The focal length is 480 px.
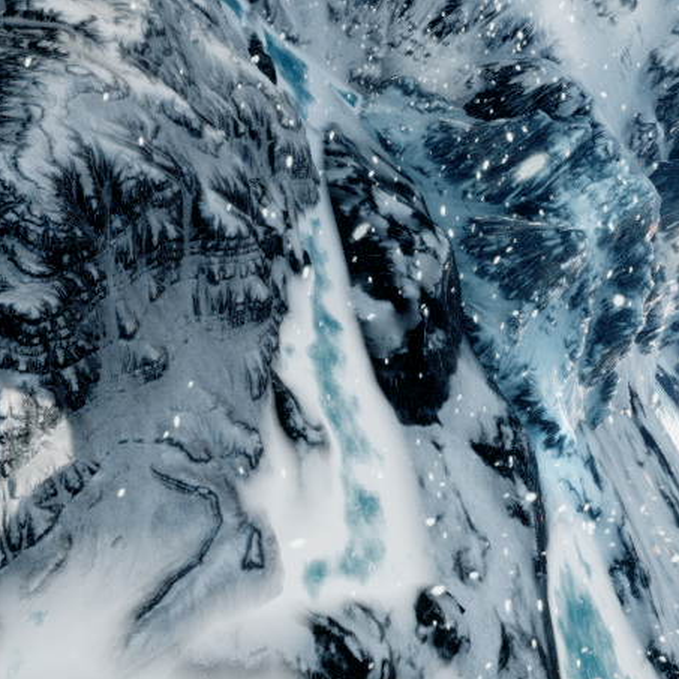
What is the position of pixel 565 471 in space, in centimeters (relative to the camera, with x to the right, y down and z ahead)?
(629, 367, 1351)

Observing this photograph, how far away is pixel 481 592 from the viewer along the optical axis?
777 centimetres

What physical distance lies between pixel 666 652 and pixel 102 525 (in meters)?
15.0

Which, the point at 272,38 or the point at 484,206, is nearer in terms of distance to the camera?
the point at 272,38

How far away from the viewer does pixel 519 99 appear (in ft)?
48.9

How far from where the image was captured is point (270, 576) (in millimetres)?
5329

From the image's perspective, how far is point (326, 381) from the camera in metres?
8.01

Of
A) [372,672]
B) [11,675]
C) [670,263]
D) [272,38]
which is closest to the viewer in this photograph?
[11,675]

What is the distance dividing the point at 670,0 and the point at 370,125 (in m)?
20.6

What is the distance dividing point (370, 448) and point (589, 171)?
40.1ft

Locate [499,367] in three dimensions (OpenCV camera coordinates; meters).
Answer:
(4.11, 0.73, 12.42)

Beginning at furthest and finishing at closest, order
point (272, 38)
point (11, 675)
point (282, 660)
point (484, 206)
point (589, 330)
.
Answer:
point (589, 330), point (484, 206), point (272, 38), point (282, 660), point (11, 675)

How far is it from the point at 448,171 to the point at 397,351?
8208 mm

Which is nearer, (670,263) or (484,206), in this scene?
(484,206)

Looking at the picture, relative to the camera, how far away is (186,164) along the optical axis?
5544mm

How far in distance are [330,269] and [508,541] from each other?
613 centimetres

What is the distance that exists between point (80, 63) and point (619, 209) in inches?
603

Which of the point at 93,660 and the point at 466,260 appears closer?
the point at 93,660

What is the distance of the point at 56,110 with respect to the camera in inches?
161

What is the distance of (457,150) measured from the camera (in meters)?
14.8

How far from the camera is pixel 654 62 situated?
23096mm

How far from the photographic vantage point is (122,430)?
4555mm

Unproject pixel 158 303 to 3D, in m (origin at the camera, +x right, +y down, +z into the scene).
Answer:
(-1.93, -0.38, 5.06)
